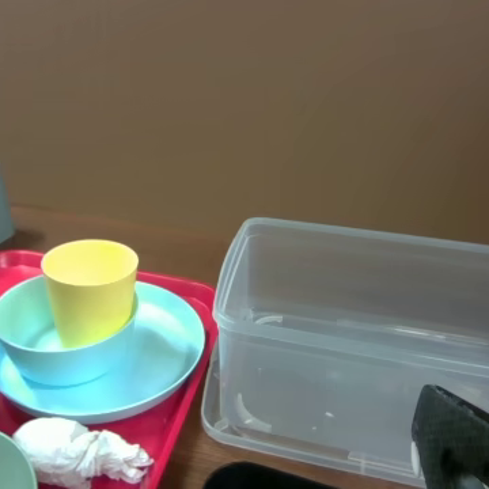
Would a 100 mm advance of the TCP along its approach vector fall short of the light blue plate at (99, 401)? Reply YES or NO.
YES
Break down the path from the hand to the white napkin at (75, 454) into its three gripper-frame parts.
Left: 77 mm; down: 155 mm; forward: 115 mm
Align with the light blue plate at (99, 401): left or right?
Left
